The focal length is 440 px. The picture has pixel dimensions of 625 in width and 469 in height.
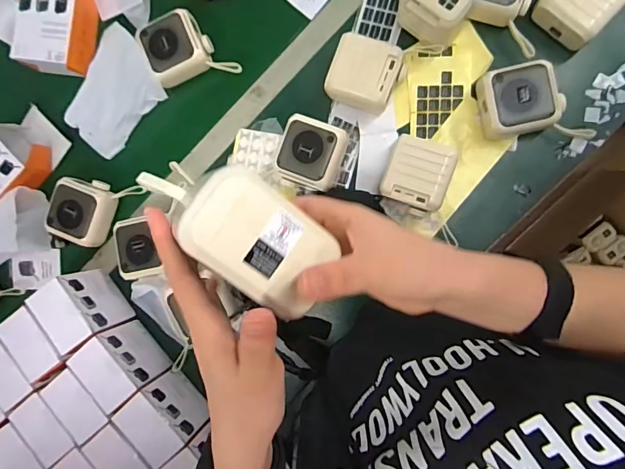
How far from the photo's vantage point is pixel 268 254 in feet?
0.76

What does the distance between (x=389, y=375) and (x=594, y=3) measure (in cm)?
56.3

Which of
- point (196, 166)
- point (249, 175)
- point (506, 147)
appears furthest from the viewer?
point (196, 166)

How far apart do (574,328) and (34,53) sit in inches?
32.59

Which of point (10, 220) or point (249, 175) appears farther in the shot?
point (10, 220)

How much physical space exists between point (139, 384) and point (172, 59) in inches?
18.88

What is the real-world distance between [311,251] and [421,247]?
0.07m

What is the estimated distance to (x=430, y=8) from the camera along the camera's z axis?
56.8cm

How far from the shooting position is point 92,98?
668mm

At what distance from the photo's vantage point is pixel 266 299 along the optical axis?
9.20 inches

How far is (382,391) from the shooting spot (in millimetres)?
368

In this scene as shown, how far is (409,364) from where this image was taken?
1.154 ft

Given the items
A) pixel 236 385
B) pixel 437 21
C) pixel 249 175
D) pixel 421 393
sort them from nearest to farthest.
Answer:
1. pixel 249 175
2. pixel 236 385
3. pixel 421 393
4. pixel 437 21

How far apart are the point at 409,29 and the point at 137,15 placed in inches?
17.03

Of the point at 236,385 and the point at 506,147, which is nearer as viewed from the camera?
the point at 236,385

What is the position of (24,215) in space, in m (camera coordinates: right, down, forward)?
(-0.471, -0.030, 0.721)

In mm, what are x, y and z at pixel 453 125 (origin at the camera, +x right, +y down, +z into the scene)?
(208, -161, 644)

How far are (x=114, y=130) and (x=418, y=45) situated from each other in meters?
0.48

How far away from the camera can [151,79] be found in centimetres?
67.0

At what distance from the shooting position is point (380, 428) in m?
0.35

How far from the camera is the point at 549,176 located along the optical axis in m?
0.63

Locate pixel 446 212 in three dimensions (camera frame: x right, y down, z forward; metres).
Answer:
(0.198, -0.032, 0.645)
